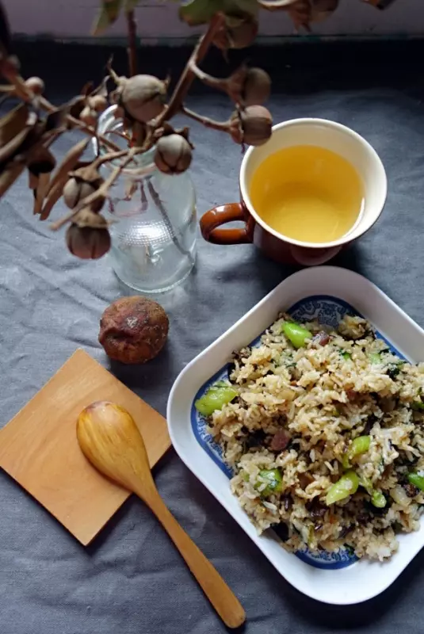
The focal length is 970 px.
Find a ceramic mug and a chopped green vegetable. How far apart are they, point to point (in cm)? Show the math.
Ceramic mug: pixel (272, 236), depth ≈ 63.0 cm
Chopped green vegetable: pixel (215, 398), depth ≈ 64.5 cm
Offset across the image ≈ 11.2 cm
Depth offset = 64.5 - 63.0 = 1.5 cm
Distance = √(offset across the image² + depth offset²) = √(11.2² + 1.5²) = 11.3 cm
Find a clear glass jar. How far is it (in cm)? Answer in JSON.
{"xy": [148, 220], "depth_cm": 61.9}
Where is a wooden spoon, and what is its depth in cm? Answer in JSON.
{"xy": [135, 475], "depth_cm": 64.2}
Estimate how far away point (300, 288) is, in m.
0.665
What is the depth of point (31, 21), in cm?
72.7
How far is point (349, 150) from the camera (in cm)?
65.5
